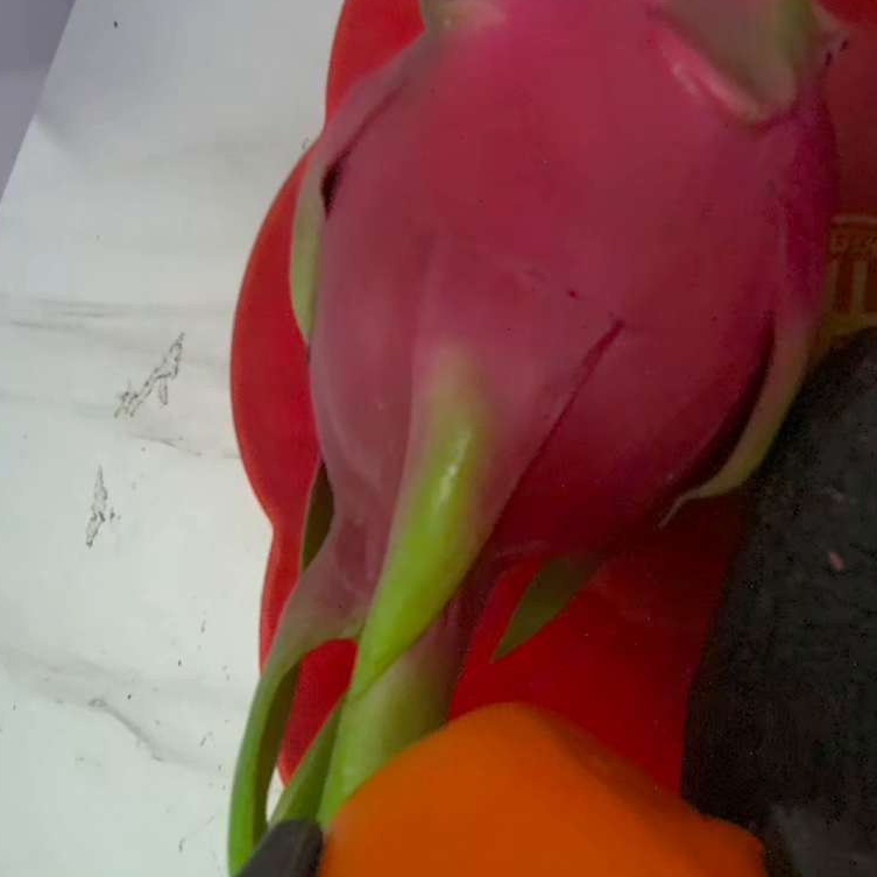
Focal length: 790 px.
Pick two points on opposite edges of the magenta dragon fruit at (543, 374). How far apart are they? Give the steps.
Real span ≈ 7.5 cm
Edges: (310, 350), (788, 401)
Apparent span = √((788 − 310)² + (401 − 350)²) = 481 px
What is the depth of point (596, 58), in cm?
10.6
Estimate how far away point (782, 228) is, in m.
0.114
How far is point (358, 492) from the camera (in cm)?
12.5
